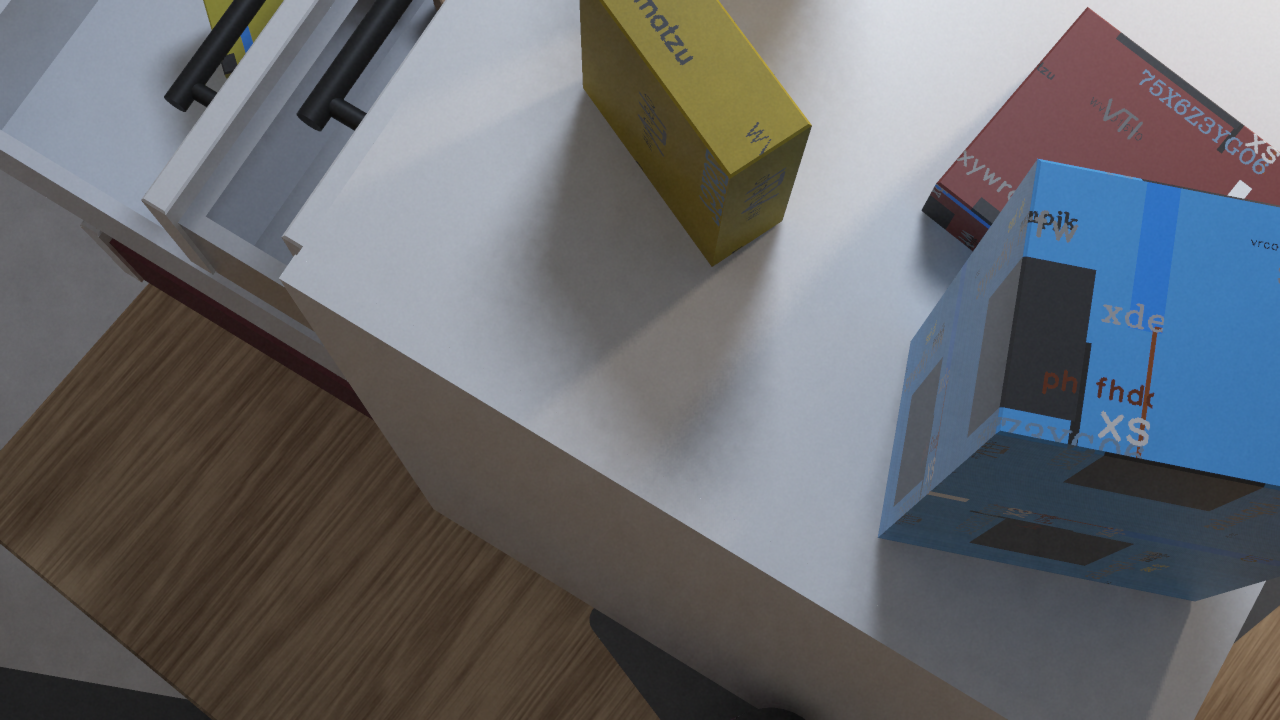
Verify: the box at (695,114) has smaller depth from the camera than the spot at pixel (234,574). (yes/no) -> yes
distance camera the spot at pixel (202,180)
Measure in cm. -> around 69.2cm
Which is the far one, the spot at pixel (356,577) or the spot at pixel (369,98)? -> the spot at pixel (356,577)
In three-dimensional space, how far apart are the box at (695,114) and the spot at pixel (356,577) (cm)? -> around 61.7cm
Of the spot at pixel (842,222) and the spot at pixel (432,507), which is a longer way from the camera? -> the spot at pixel (432,507)
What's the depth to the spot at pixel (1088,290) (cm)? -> around 38.2cm
